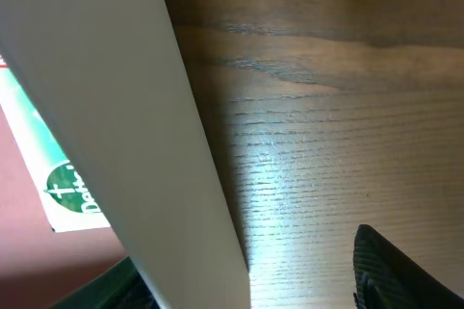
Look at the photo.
What's the spacing between the jaw tips and the green packet at x=74, y=214, in inches? Roughly is fine. Digits only.
5
